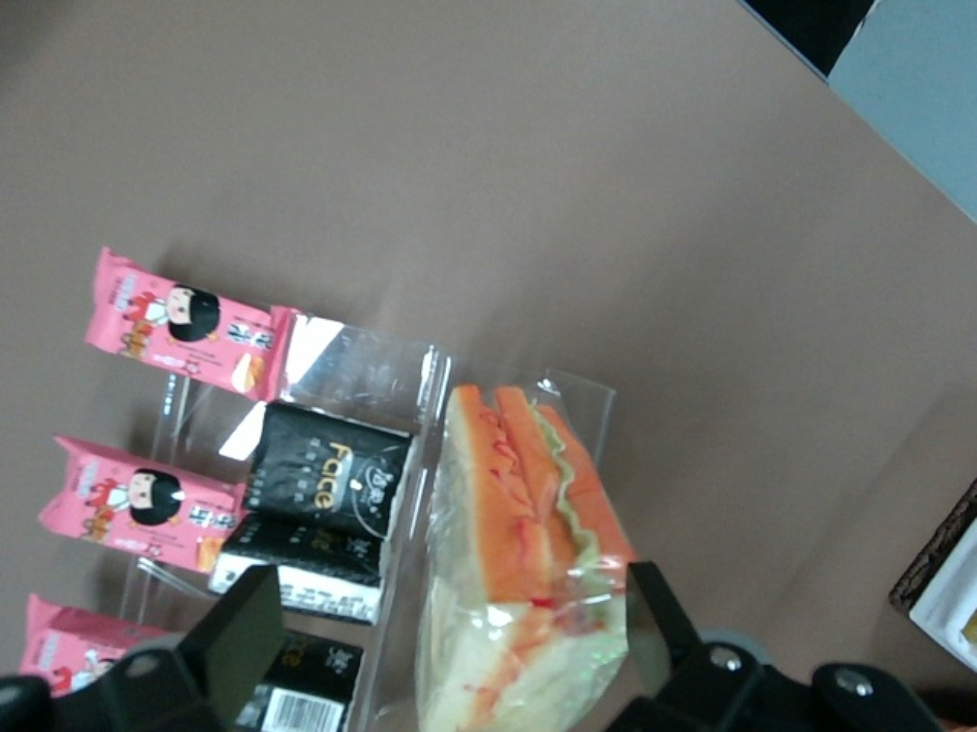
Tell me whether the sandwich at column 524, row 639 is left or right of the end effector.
Easy: right.
